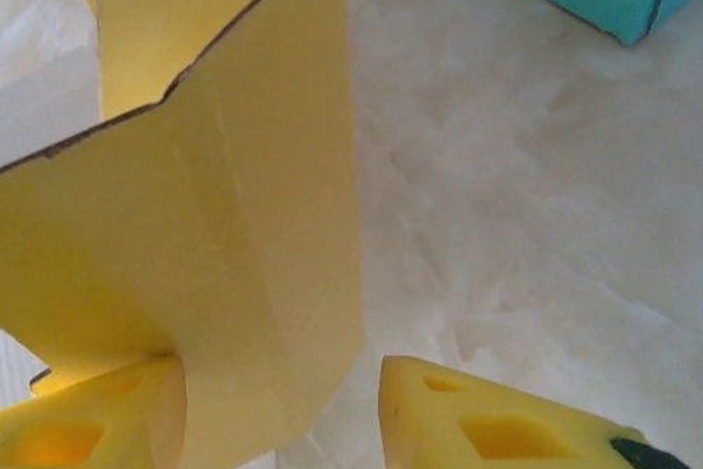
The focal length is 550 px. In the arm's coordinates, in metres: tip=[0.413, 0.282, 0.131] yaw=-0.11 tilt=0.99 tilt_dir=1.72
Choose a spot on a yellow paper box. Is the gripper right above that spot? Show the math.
Yellow paper box: at (188, 227)
Going straight down, the gripper lands at: (405, 425)
Gap right in the image ≈ -0.002 m
Gap up in the image ≈ 0.017 m
Image right, in the arm's axes = (cos(yaw), sin(yaw)) = (cos(-0.11), sin(-0.11)) = (0.994, -0.110)
Image up, in the arm's axes = (-sin(yaw), cos(yaw)) = (0.110, 0.994)
Move = gap right × image right + gap up × image up = -0.002 × (0.994, -0.110) + 0.017 × (0.110, 0.994) = (0.000, 0.017) m
Target = tip + move = (0.413, 0.282) + (0.000, 0.017) = (0.413, 0.299) m
Distance to move = √(0.000² + 0.017²) = 0.017 m
Lined up (within 0.02 m)? 0.017 < 0.02, so yes
